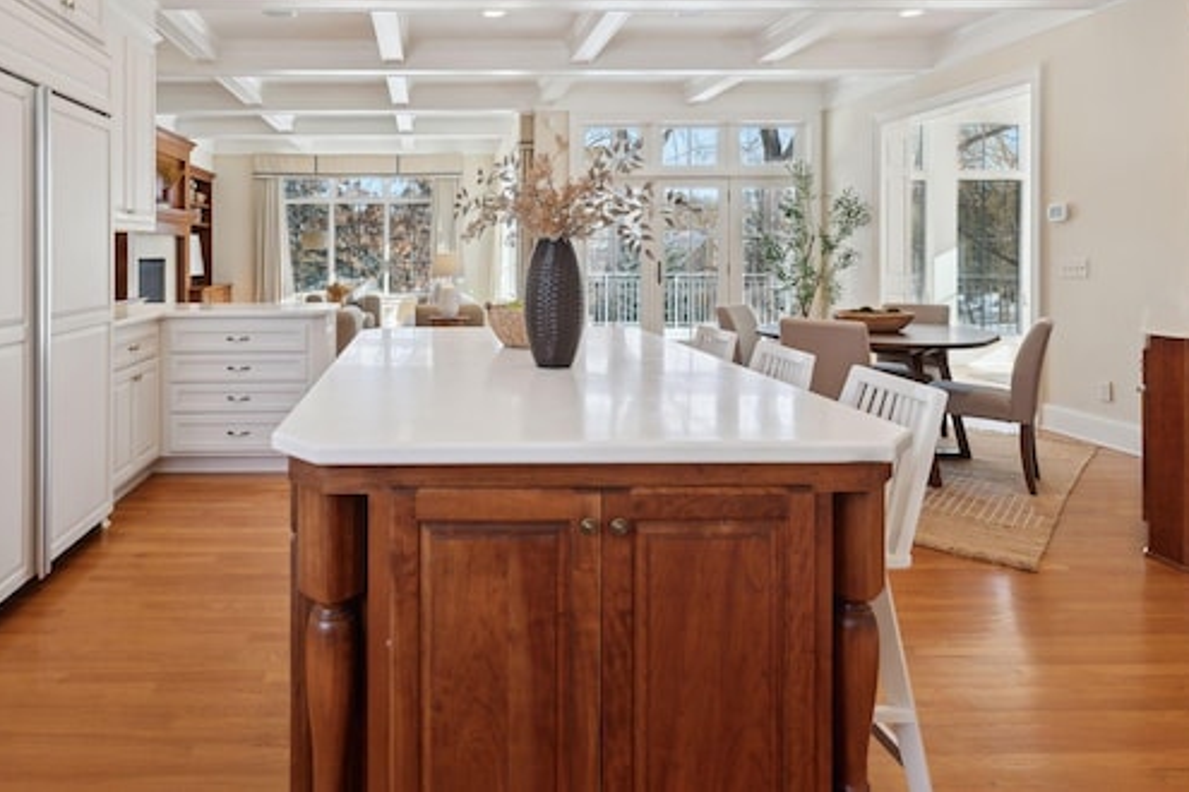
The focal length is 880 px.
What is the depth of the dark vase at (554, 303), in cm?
222.3
